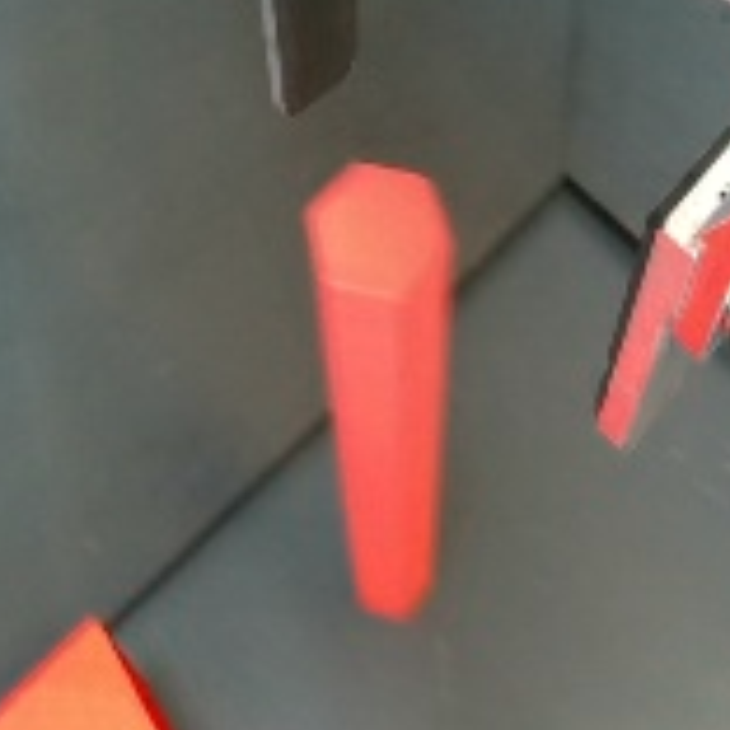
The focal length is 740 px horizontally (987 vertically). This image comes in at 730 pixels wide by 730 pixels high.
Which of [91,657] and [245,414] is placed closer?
[91,657]

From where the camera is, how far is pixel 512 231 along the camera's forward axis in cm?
36.7

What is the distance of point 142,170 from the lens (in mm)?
277

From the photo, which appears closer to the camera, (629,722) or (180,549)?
(629,722)

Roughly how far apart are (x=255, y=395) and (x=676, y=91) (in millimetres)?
224

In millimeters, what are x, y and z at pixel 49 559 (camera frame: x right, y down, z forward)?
(-114, 53, 270)

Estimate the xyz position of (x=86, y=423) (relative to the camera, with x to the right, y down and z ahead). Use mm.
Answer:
(-101, 16, 273)

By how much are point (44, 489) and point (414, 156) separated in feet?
0.595

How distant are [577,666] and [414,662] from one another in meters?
0.062

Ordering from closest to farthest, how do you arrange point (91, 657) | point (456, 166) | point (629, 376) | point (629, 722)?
1. point (629, 376)
2. point (91, 657)
3. point (629, 722)
4. point (456, 166)

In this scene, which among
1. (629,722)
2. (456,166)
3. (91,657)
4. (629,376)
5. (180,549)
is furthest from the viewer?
(456,166)

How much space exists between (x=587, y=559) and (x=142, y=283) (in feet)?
0.628

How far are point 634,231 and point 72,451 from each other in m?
0.261

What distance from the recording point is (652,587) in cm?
28.4

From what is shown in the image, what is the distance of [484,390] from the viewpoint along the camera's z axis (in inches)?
12.92

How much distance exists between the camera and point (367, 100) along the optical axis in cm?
31.5

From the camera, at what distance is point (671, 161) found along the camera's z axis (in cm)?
34.1

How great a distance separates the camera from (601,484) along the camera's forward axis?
1.000 feet

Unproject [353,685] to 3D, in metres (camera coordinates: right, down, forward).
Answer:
(-0.004, 0.090, 0.275)

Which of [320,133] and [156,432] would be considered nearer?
[156,432]

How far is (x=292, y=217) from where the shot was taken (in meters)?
0.304

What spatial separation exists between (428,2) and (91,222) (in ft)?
0.529

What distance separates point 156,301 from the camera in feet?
0.925
